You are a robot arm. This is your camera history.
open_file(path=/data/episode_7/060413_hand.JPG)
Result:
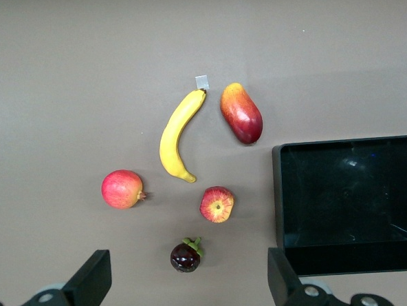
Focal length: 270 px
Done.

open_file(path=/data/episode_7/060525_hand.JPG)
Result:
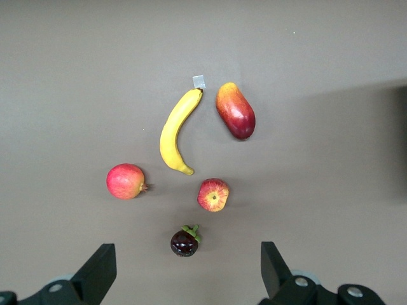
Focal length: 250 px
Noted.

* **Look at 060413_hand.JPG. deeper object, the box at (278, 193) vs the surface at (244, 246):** the surface at (244, 246)
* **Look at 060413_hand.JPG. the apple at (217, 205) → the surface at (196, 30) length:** 348 millimeters
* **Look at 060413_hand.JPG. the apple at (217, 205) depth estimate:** 502 millimeters
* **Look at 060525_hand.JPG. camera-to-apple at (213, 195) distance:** 504 millimeters
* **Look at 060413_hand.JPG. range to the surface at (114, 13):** 539 millimeters
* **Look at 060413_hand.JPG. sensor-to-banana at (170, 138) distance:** 520 millimeters
